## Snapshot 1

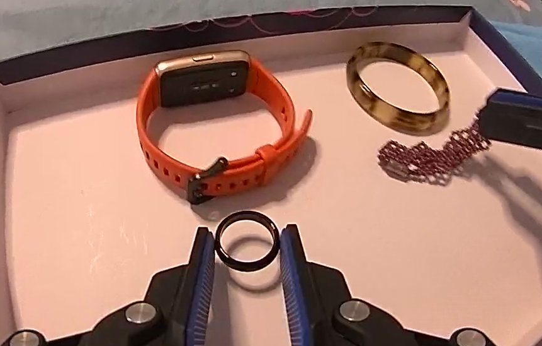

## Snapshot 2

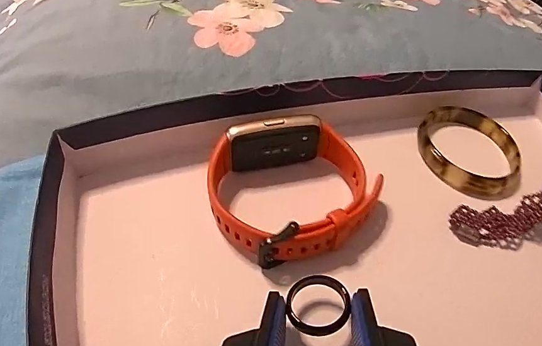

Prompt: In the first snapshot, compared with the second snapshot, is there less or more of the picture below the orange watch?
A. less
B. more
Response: B.

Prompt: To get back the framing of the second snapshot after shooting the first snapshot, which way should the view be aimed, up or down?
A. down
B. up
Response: B.

